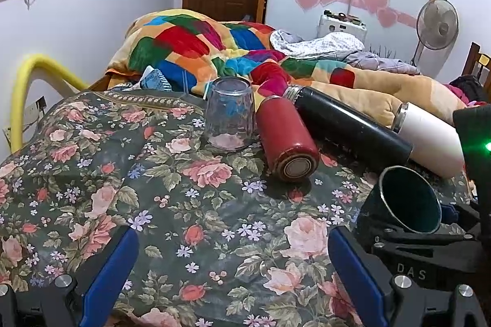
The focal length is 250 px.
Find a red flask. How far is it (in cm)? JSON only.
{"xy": [286, 141], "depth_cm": 26.4}
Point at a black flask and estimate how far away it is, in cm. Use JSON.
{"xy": [350, 133], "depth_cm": 30.5}
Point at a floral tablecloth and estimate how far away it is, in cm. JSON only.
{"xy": [167, 208], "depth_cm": 25.8}
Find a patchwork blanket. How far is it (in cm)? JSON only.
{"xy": [217, 51], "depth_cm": 77.6}
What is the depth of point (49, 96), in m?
1.053
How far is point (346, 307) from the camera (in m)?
0.182
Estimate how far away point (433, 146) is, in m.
0.285
